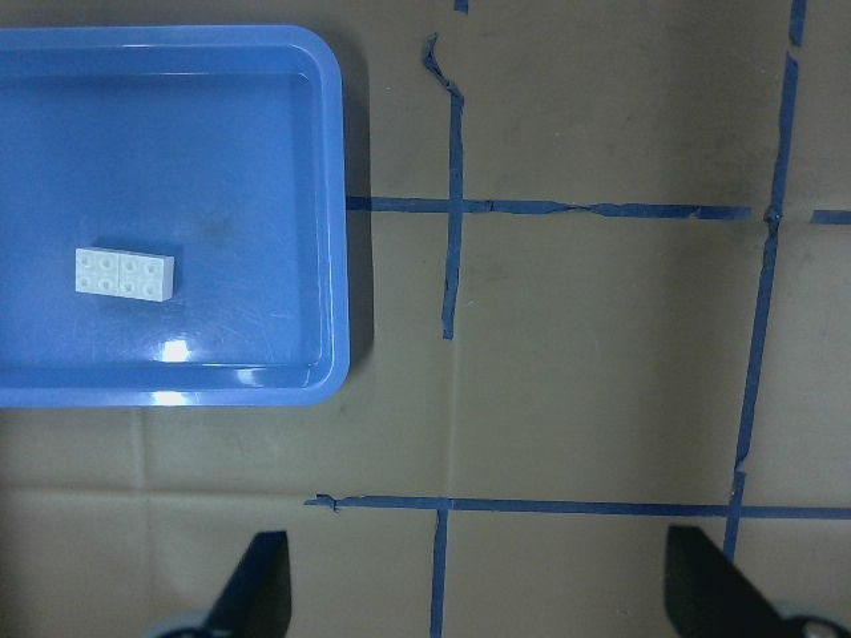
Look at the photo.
**Needed: the hand-frame displacement taking the fingertips to the block near 116,273.**
9.5 inches left, 2.5 inches up and 11.7 inches forward

